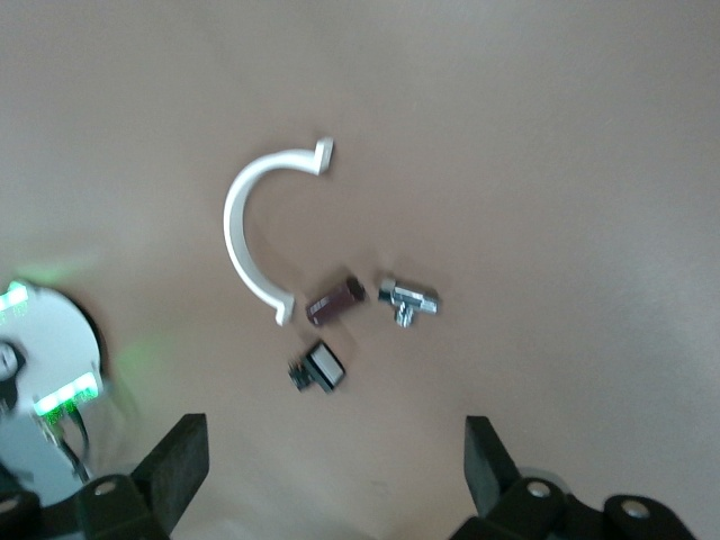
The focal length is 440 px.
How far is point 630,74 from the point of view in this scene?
1.067 feet

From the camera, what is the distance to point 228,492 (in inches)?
25.31

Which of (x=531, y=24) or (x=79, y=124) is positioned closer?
(x=531, y=24)

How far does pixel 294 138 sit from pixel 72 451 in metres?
0.66

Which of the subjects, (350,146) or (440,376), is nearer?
(350,146)

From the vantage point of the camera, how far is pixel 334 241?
449 millimetres

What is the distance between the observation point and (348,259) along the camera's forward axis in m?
0.45

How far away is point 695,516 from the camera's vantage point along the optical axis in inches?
16.91

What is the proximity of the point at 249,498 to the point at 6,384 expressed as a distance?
0.35 m

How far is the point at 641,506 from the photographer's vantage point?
9.5 cm

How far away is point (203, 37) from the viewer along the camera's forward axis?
0.42 m

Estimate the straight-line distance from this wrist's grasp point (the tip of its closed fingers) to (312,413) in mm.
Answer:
394

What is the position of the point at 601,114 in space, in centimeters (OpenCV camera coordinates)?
(18.7, -12.6, 34.0)

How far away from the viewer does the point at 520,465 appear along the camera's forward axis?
0.47 metres

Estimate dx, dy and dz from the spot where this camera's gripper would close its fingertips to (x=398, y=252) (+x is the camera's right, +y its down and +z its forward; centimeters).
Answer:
(4.5, -8.4, 26.8)

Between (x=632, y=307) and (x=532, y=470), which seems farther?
(x=532, y=470)

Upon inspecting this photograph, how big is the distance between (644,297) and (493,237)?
0.452 ft

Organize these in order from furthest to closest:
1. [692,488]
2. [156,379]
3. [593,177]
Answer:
1. [156,379]
2. [692,488]
3. [593,177]

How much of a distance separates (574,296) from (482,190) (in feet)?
0.42

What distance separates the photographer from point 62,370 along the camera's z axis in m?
0.57

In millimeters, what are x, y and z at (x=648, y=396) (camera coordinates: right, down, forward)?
(266, 114, 404)

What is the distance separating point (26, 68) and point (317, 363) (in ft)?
1.55

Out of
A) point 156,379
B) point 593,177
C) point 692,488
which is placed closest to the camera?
point 593,177

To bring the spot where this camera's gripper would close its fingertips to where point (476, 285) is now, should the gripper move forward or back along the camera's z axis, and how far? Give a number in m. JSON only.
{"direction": "forward", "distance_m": 0.254}

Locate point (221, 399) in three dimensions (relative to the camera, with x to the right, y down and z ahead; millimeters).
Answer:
(-191, 167, 581)

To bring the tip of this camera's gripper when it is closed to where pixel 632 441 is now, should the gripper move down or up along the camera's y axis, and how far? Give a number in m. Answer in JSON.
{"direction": "down", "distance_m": 0.101}

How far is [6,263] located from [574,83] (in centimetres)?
74.7
